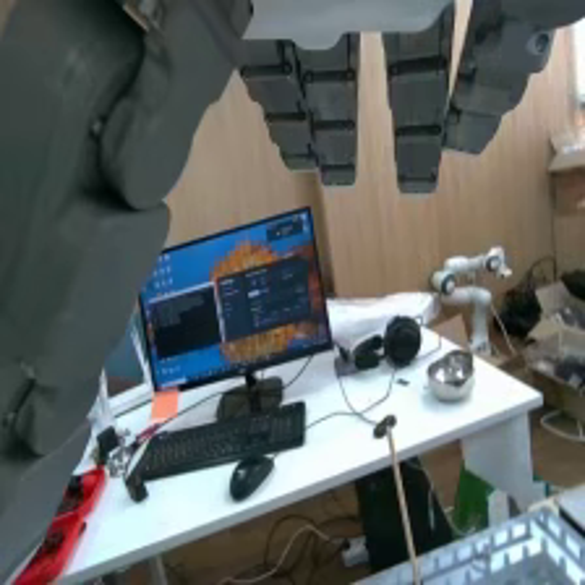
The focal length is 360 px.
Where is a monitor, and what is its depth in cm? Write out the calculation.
Location: (249, 299)
Opposite edges: (147, 336), (323, 300)
Apparent size = sqrt((323 - 147)^2 + (336 - 300)^2) = 180 px
Real size ≈ 53.3 cm
Depth = focal length * real size / apparent size = 360 * 53.3 / 180 = 106.6 cm
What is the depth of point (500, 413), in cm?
76.2
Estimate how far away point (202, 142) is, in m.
2.618
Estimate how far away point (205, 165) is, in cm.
263.5
